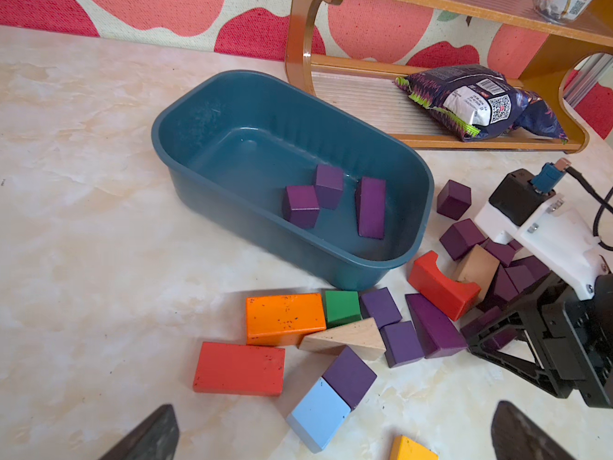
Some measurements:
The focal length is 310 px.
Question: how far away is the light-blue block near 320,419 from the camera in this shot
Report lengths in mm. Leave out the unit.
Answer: 201

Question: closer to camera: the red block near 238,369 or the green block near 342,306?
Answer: red block

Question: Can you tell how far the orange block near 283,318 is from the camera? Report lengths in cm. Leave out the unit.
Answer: 23.1

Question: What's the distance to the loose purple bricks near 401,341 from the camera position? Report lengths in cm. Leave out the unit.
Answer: 26.2

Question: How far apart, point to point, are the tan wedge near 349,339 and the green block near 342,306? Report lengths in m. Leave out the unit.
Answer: 0.035

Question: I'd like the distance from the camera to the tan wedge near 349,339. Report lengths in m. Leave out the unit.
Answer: 0.236

